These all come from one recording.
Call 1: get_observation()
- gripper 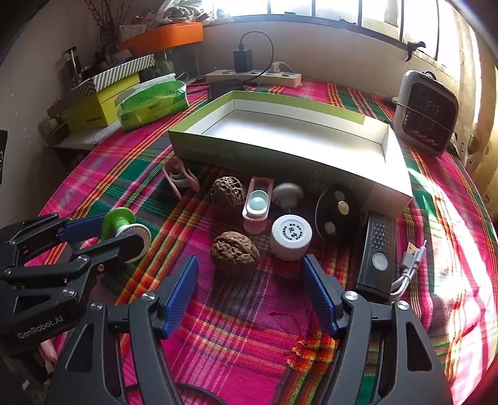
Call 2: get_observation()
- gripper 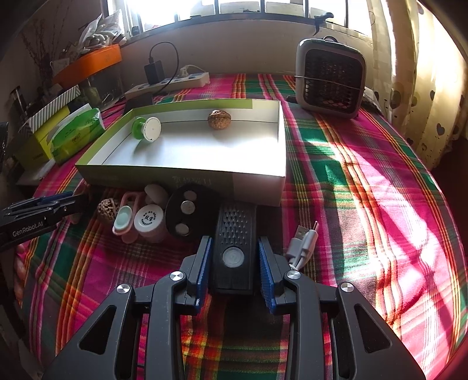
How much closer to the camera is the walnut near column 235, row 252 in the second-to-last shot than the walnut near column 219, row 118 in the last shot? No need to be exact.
105mm.
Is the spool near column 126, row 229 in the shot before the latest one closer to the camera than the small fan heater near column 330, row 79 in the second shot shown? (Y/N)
Y.
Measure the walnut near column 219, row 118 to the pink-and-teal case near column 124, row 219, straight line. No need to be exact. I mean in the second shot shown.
163mm.
